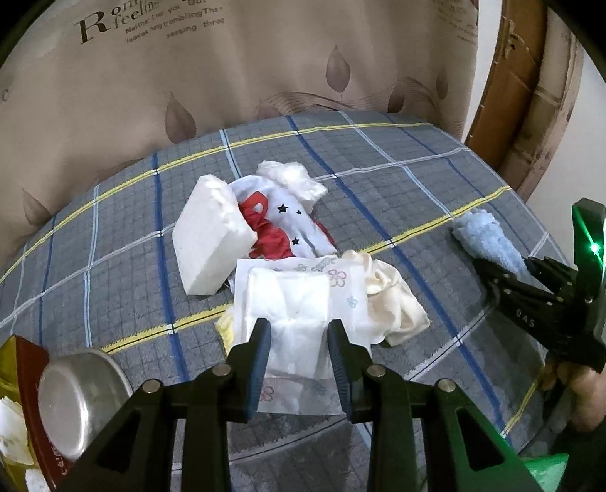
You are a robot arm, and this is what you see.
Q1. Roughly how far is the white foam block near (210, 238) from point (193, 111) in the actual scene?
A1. 24.1 centimeters.

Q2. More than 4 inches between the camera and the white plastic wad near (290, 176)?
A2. Yes.

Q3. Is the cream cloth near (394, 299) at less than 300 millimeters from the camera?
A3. Yes.

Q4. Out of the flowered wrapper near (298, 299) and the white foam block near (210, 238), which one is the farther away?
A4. The white foam block.

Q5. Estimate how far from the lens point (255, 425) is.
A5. 12.1 centimeters.

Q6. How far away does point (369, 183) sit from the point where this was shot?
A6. 27.0 centimeters.

